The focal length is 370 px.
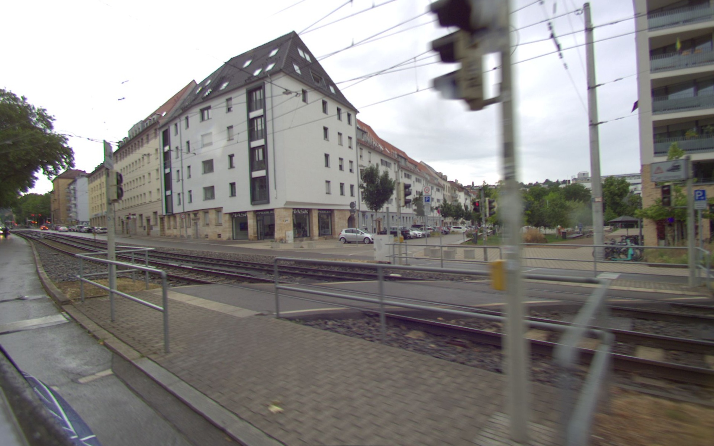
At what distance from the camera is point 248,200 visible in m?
39.4

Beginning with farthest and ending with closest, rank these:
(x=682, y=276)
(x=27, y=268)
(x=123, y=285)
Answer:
1. (x=27, y=268)
2. (x=682, y=276)
3. (x=123, y=285)

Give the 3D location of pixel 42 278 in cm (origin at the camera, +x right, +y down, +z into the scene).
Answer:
(-936, 168, 1124)

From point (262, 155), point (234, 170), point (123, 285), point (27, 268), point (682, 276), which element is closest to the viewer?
point (123, 285)

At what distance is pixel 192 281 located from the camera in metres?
11.9

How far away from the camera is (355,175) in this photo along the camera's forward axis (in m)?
49.5

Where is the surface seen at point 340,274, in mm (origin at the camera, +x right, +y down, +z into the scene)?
(-410, 1867, 13511)

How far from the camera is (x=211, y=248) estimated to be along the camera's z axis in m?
36.1

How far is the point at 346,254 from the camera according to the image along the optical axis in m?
25.6

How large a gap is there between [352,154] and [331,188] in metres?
7.57

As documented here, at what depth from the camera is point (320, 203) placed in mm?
41478

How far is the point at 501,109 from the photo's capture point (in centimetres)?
243

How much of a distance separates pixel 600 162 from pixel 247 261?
17.8 meters

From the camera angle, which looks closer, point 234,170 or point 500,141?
point 500,141

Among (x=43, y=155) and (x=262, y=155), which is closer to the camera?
(x=262, y=155)

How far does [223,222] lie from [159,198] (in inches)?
819

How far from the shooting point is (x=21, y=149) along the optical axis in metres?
51.5

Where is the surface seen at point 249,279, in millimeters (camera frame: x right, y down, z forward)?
(-3288, 1819, 11980)

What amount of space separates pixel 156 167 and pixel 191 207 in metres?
14.9

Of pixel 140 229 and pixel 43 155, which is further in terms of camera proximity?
pixel 140 229

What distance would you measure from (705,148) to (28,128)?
242 ft

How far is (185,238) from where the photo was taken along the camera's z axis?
48.5 metres

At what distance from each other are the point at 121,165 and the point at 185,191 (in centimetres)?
3422
